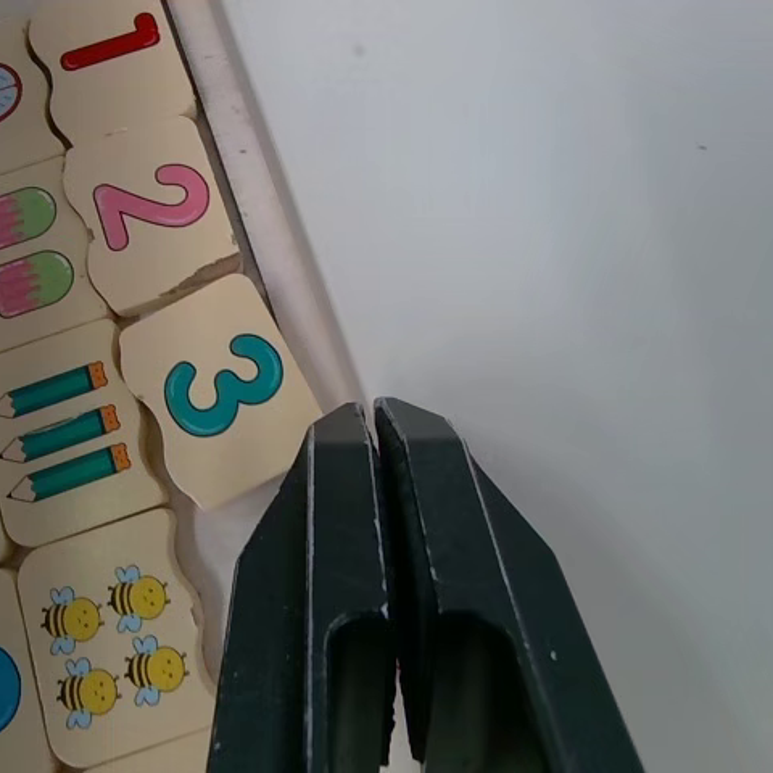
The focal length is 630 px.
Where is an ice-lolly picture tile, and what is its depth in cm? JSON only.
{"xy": [140, 186], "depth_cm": 11.9}
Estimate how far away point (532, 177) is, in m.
0.12
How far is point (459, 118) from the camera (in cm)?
12.3
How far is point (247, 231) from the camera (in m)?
0.12
